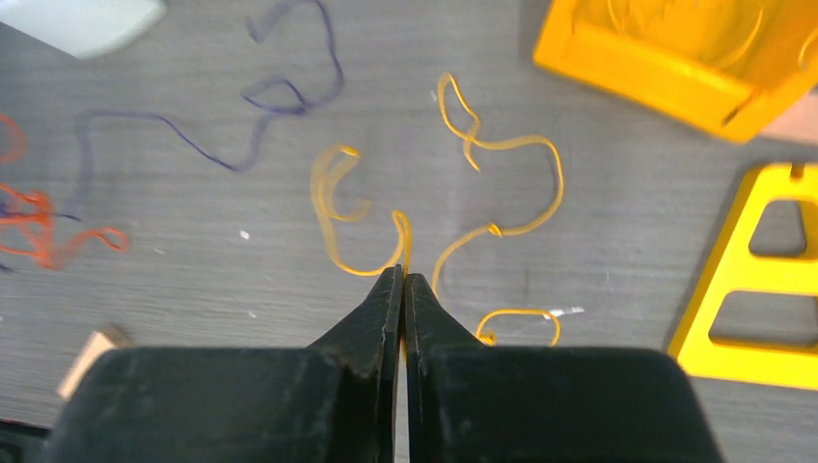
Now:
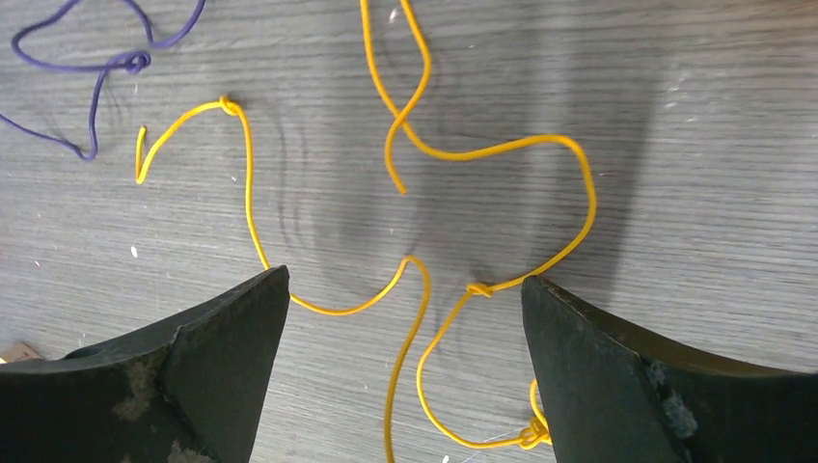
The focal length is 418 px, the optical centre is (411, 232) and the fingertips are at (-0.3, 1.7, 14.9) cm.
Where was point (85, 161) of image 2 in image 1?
[231, 174]
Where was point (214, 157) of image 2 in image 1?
[323, 169]
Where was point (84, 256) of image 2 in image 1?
[202, 242]
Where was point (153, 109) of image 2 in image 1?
[290, 143]
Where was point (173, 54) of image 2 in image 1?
[312, 112]
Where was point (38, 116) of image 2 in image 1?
[208, 148]
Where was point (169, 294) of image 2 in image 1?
[262, 266]
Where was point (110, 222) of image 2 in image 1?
[232, 215]
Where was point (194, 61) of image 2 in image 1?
[323, 117]
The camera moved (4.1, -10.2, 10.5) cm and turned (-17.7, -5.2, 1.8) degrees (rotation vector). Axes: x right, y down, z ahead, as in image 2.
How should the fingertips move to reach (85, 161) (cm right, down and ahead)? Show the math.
Same point in image 1: (231, 174)
Lens distortion: small
With the camera's turn undone = (231, 174) rotated by (17.7, 5.2, -1.8) degrees = (256, 42)
Shift in x = 256 - 85 = 171 px
Pixels from centre = 256 - 411 = -155 px
Depth = (focal length * move right - pixels from centre * move ahead) / shift = (418 * 4.1 - (-155) * 10.5) / 171 = (1713.8 - (-1627.5)) / 171 = 3341.3 / 171 = 19.5 cm
Right of the camera: about -15.4 cm
Down from the camera: about -3.4 cm
Offset = (right, down, depth) - fingertips = (-15.4, -3.4, 19.5) - (-0.3, 1.7, 14.9) = (-15.1, -5.1, 4.6) cm
If I closed now, would that point be between the fingertips? no
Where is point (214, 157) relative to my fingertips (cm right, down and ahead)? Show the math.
Same point in image 1: (323, 169)
Lens distortion: small
With the camera's turn undone = (323, 169) rotated by (17.7, 5.2, -1.8) degrees = (351, 30)
Shift in x = 351 - 214 = 137 px
Pixels from centre = 351 - 411 = -60 px
Depth = (focal length * move right - pixels from centre * move ahead) / shift = (418 * 4.1 - (-60) * 10.5) / 137 = (1713.8 - (-630)) / 137 = 2343.8 / 137 = 17.1 cm
Right of the camera = (x - centre x) * depth / focal length = (214 - 411) * 17.1 / 418 = -8.1 cm
Down from the camera = (y - centre y) * depth / focal length = (157 - 232) * 17.1 / 418 = -3.1 cm
Offset = (right, down, depth) - fingertips = (-8.1, -3.1, 17.1) - (-0.3, 1.7, 14.9) = (-7.8, -4.8, 2.2) cm
If I closed now, would that point be between the fingertips? no
